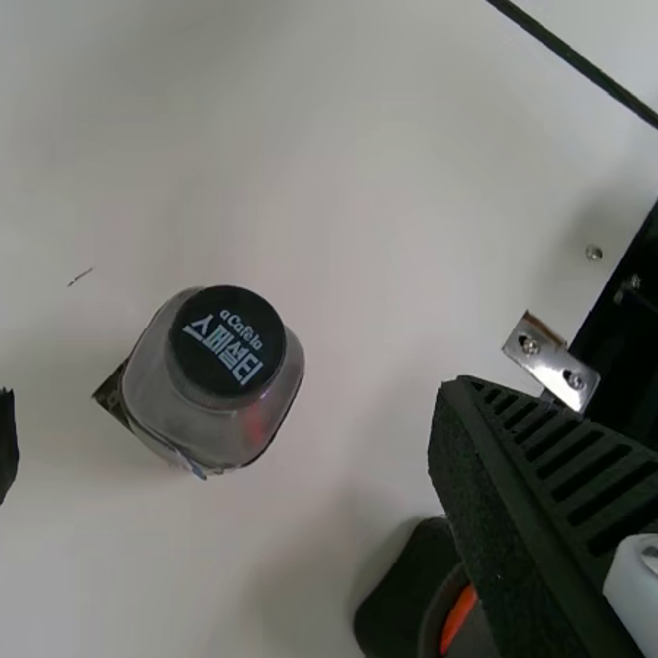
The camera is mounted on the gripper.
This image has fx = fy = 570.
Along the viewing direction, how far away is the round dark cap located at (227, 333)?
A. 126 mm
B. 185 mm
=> B
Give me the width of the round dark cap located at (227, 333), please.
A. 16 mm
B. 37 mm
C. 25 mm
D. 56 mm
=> B
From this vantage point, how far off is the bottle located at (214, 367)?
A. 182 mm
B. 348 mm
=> A
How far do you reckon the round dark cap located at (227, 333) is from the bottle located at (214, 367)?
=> 12 mm
